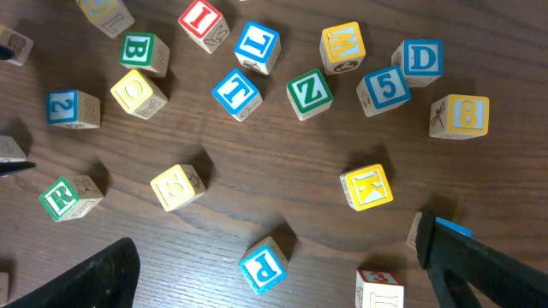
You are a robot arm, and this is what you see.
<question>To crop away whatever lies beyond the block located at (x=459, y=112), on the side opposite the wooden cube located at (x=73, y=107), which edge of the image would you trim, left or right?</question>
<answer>right</answer>
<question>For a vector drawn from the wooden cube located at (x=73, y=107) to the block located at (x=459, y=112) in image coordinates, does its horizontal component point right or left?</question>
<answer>right</answer>
